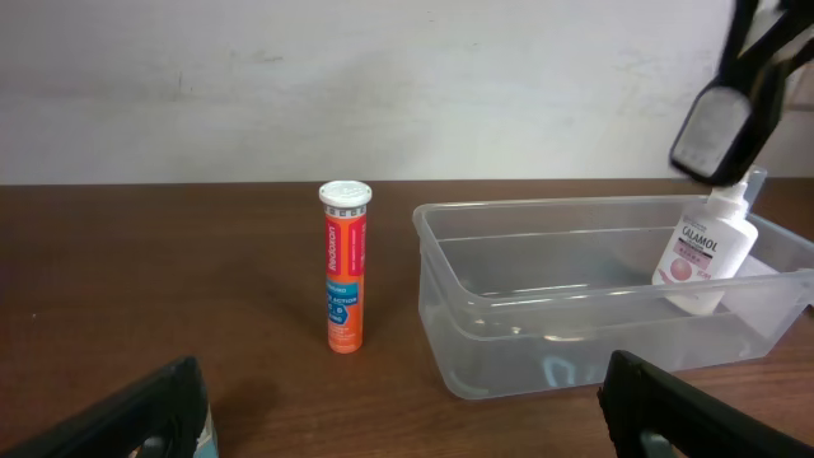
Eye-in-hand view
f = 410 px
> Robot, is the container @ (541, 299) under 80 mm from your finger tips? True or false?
False.
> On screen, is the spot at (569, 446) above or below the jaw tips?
Below.
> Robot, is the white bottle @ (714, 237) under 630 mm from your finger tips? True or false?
True.
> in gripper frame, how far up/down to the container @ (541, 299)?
Down by 77 mm.
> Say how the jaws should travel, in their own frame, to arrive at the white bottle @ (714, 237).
Right by 274 mm, then down by 95 mm, then forward by 257 mm.
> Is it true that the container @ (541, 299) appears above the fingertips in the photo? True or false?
True.
